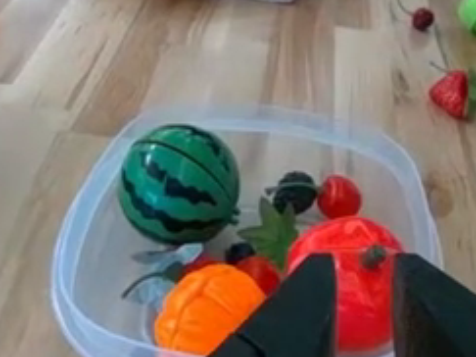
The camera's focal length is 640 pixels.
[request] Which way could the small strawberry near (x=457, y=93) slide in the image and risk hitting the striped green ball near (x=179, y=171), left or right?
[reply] left
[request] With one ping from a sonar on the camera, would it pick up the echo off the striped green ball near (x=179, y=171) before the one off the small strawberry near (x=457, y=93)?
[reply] yes
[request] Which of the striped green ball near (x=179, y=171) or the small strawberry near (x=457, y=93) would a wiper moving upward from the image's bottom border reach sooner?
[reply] the striped green ball
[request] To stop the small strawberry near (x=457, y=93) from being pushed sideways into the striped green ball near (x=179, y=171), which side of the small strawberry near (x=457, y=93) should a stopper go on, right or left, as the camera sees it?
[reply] left
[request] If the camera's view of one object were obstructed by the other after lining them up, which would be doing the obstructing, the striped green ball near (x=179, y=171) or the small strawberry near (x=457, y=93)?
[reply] the striped green ball
